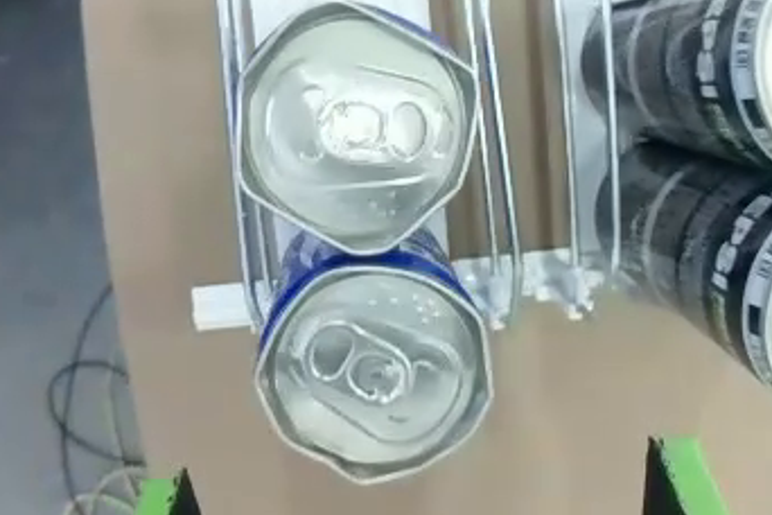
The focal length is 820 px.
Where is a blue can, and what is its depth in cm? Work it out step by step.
Pixel: (373, 364)
Endpoints: (257, 359), (488, 355)
Apparent size = √((488 - 257)² + (359 - 355)²) = 231 px
Physical size ≈ 5.1 cm
Depth = focal length × physical size / apparent size = 820 × 5.1 / 231 = 18.1 cm
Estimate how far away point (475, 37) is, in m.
0.306
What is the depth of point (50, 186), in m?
1.208
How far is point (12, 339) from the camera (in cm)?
124.1
